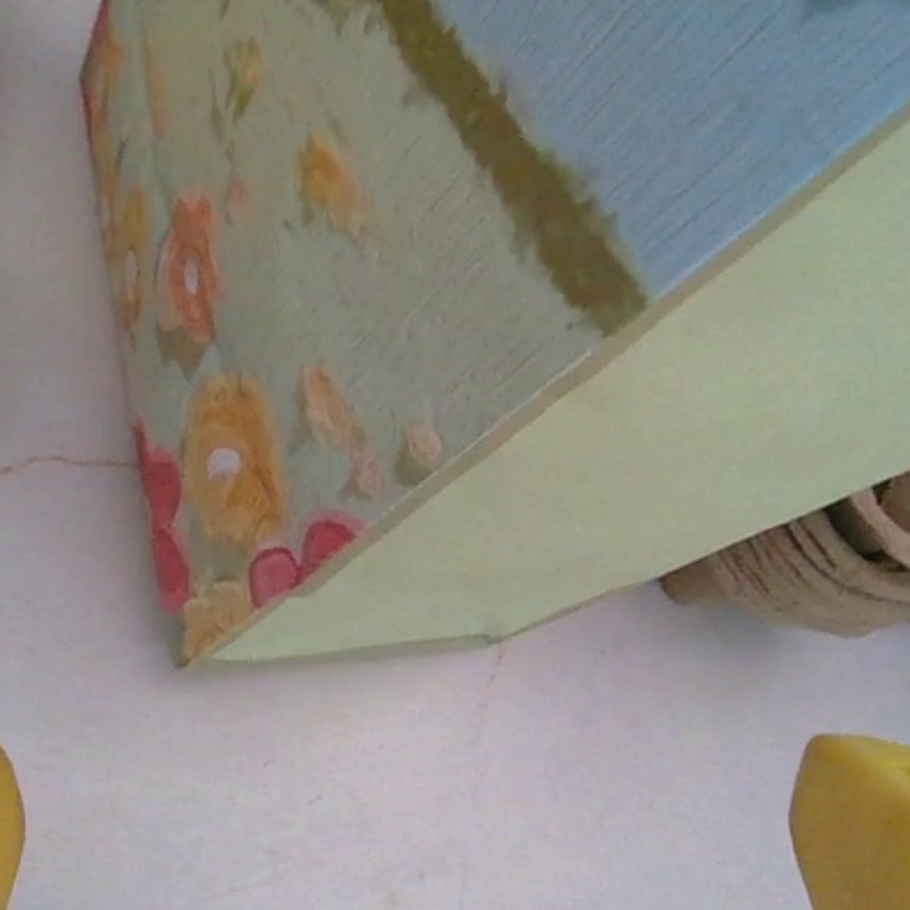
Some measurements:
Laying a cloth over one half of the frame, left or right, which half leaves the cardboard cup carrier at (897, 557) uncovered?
left
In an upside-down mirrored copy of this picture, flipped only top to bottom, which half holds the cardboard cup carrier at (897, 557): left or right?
right
